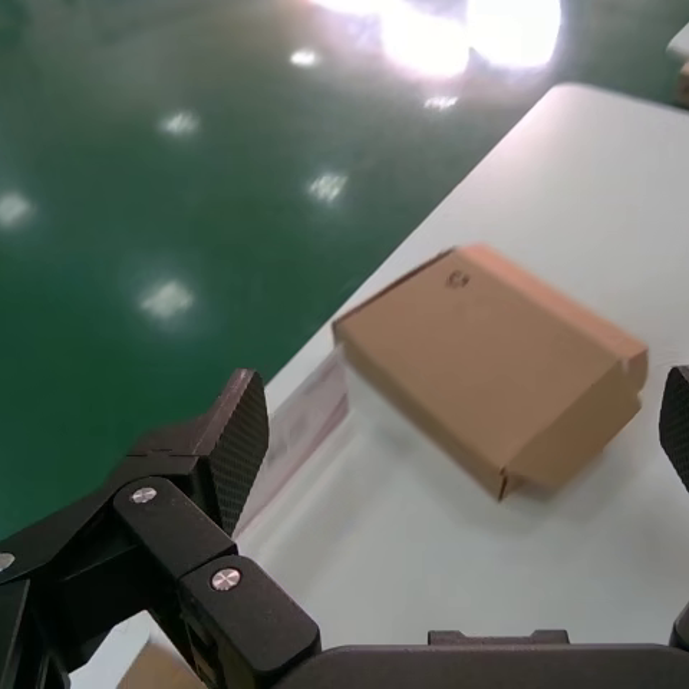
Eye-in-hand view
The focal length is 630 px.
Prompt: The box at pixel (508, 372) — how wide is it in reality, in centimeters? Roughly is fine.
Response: 27

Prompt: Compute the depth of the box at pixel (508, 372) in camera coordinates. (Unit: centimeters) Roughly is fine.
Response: 60

